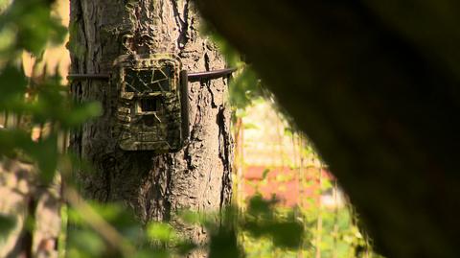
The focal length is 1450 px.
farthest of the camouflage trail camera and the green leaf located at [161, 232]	camouflage trail camera
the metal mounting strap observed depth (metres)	2.05
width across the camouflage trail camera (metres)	0.10
